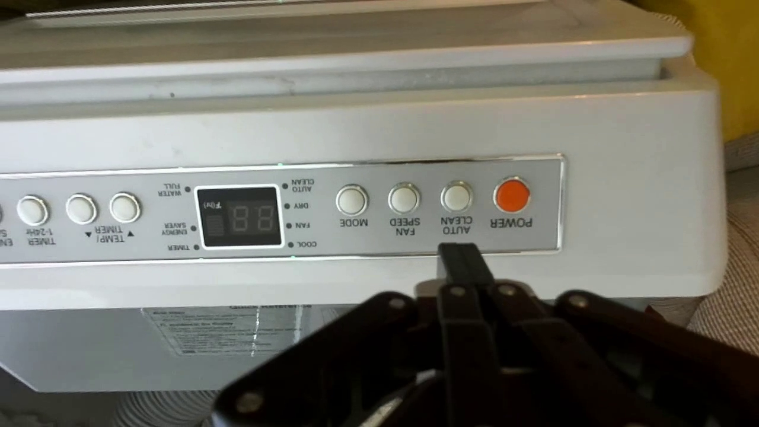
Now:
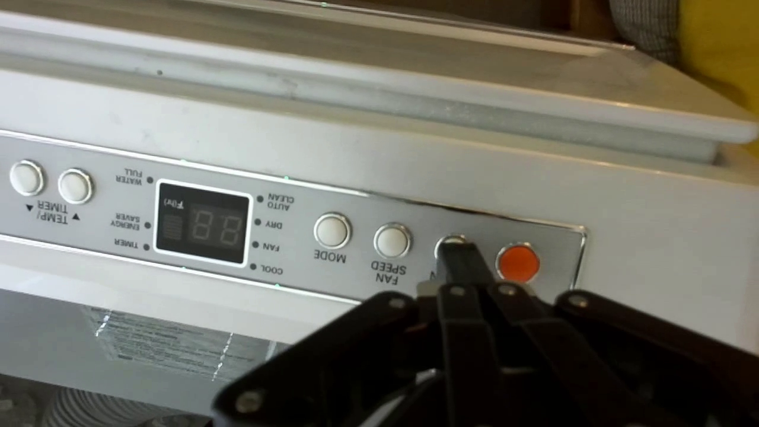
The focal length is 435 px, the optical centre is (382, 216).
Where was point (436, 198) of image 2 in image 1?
[433, 154]
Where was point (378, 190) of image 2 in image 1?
[383, 157]
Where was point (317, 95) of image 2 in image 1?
[313, 88]
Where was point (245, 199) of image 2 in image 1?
[272, 189]
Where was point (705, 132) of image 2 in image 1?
[646, 53]
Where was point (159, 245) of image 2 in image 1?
[207, 243]
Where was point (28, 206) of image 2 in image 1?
[87, 233]
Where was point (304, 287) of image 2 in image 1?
[337, 253]
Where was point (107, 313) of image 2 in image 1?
[169, 314]
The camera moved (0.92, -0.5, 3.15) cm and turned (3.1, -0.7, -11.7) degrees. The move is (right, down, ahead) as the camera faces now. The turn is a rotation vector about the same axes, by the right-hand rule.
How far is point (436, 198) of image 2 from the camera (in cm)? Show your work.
Same point in image 1: (433, 154)
Lens distortion: small
With the camera's turn undone = (433, 154) rotated by (-3.1, 0.7, 11.7) degrees = (447, 190)
Parallax in x = 447 - 436 = 11 px
Pixels from centre = 447 - 382 = 65 px
Depth = (focal length * move right - pixels from centre * move ahead) / parallax = (435 * 0.92 - 65 * 3.15) / 11 = (400.2 - 204.75) / 11 = 195.45 / 11 = 17.8 cm
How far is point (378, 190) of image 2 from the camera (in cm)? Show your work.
Same point in image 1: (383, 157)
Lens distortion: small
With the camera's turn undone = (383, 157) rotated by (-3.1, 0.7, 11.7) degrees = (398, 183)
Parallax in x = 398 - 378 = 20 px
Pixels from centre = 398 - 382 = 16 px
Depth = (focal length * move right - pixels from centre * move ahead) / parallax = (435 * 0.92 - 16 * 3.15) / 20 = (400.2 - 50.4) / 20 = 349.8 / 20 = 17.5 cm
